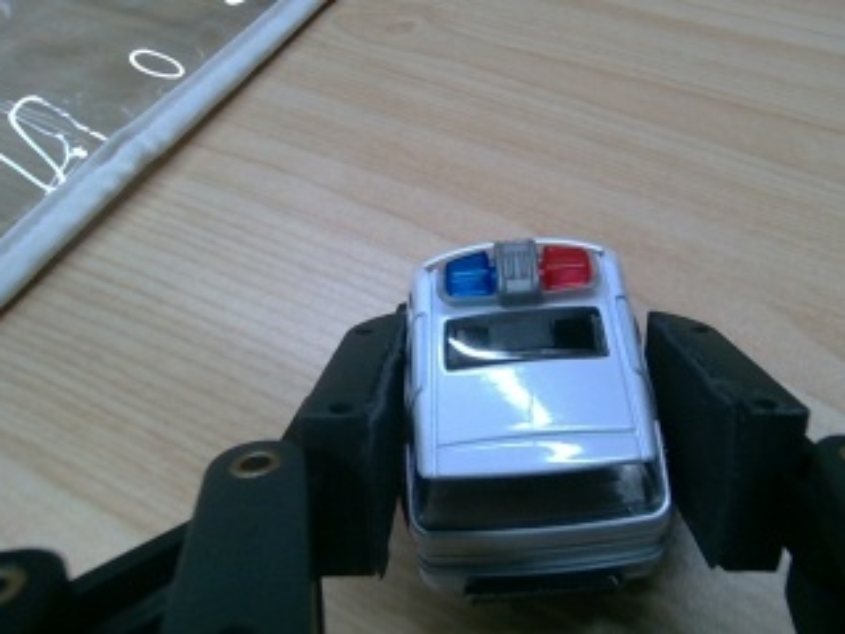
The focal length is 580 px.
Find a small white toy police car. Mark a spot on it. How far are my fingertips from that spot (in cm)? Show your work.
Where the fingertips would meet: pixel (524, 361), depth ~ 11.2 cm
Small white toy police car: pixel (537, 468), depth ~ 7.1 cm
Ahead = object depth - fingertip depth = 7.1 - 11.2 = -4.1 cm
Right of the fingertips ~ -0.2 cm
Down from the fingertips ~ 1.0 cm
Total distance = sqrt(ahead**2 + right**2 + down**2) = sqrt((-4.1)**2 + (-0.2)**2 + 1.0**2) = 4.2 cm
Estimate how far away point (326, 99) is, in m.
0.166
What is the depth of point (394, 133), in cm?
15.7
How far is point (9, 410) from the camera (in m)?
0.116
